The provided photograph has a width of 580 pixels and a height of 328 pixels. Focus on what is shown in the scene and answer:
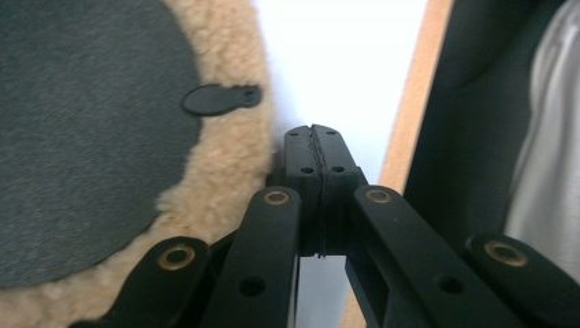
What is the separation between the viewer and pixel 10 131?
3.51 inches

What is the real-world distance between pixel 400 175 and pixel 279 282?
0.327ft

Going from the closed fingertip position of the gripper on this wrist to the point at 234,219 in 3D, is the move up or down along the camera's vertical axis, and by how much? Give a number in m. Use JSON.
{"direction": "down", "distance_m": 0.023}

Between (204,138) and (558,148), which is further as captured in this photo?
(558,148)

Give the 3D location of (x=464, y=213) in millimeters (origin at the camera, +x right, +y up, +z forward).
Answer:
(100, -29, 170)

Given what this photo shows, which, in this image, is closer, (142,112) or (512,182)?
(142,112)

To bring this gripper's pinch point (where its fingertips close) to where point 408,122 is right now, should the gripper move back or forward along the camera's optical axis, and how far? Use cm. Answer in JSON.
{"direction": "forward", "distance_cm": 3.0}

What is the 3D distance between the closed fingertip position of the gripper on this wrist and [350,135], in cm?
2.7

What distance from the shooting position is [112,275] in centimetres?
9.3

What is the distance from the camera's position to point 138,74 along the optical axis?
0.10 m

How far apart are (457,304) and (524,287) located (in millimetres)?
15

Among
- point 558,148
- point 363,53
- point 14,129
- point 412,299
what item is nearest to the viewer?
point 412,299

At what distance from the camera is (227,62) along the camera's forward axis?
0.339 ft

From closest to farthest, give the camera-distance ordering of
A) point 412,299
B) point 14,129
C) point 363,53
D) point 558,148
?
point 412,299 < point 14,129 < point 363,53 < point 558,148

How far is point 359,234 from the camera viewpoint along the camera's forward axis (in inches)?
2.98

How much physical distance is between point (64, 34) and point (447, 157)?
188 mm

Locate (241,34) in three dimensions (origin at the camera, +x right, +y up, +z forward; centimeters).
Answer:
(-1.7, 4.5, 10.3)

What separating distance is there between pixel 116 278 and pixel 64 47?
7.5 cm

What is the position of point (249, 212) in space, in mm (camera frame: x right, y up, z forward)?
(-10, -12, 73)

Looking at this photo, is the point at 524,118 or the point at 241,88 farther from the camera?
the point at 524,118

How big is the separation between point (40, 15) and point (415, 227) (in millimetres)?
124

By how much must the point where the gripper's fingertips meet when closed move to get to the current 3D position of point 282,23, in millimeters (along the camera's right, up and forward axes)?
(-8, 52, 11)

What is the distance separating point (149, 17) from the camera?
0.329 feet

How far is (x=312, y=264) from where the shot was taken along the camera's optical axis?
103 millimetres

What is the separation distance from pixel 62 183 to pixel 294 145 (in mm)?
74

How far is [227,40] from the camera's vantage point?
10.3 centimetres

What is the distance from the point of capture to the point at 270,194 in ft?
0.27
